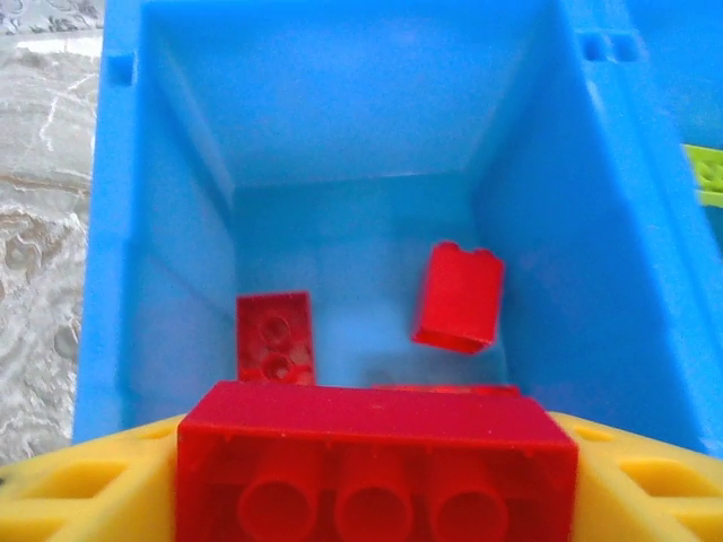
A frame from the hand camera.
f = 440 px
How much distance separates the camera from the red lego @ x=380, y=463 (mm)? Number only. 65
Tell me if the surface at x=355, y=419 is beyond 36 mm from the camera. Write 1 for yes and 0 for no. 1
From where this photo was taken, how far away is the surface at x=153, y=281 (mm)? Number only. 120
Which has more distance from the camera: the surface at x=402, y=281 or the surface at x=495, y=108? surface at x=402, y=281
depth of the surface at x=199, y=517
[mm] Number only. 69
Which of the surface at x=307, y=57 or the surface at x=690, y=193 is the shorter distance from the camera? surface at x=690, y=193
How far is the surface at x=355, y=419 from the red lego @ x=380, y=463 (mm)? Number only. 8
